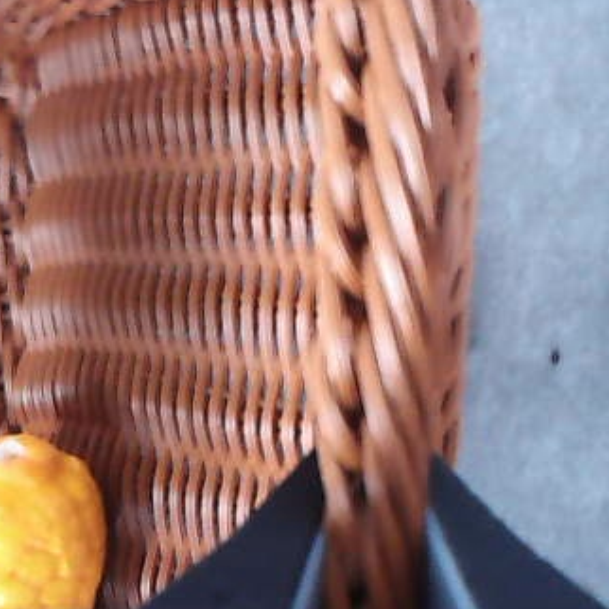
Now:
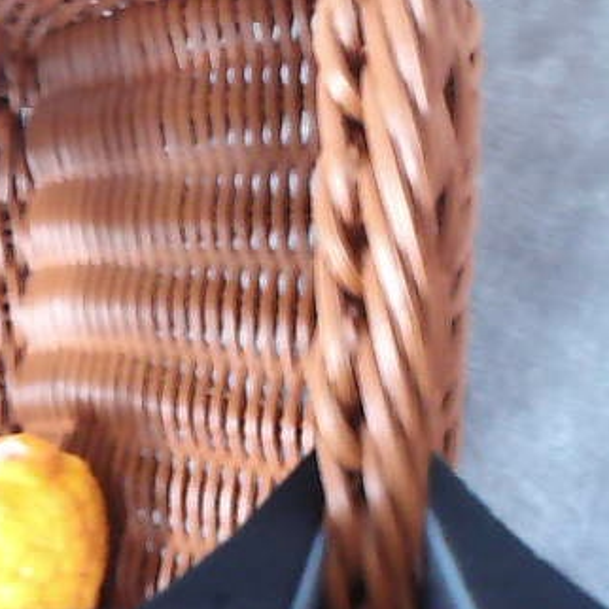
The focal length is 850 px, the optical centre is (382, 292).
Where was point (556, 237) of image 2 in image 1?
hidden
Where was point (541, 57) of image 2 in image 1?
hidden
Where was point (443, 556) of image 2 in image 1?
on the gripper
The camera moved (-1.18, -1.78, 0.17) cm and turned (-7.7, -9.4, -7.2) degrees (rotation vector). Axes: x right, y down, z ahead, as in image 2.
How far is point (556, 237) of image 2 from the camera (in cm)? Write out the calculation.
Match in image 1: hidden, so can't triangulate
Depth by eye: about 25.6 cm
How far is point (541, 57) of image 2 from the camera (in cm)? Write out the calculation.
Match in image 1: hidden, so can't triangulate
Depth by eye: about 26.8 cm
